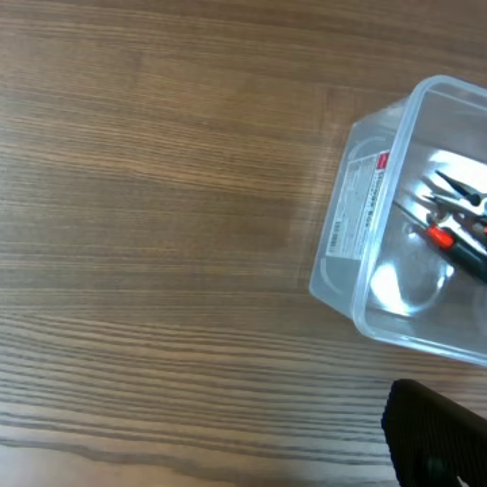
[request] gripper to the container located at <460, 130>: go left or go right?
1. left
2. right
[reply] 2.
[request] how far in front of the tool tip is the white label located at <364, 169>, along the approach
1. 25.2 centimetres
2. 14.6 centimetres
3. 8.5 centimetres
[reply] 1.
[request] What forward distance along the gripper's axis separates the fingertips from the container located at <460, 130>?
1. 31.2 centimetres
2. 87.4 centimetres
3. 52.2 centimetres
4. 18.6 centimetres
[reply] 1.
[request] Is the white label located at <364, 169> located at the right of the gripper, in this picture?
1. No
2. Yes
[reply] 2.
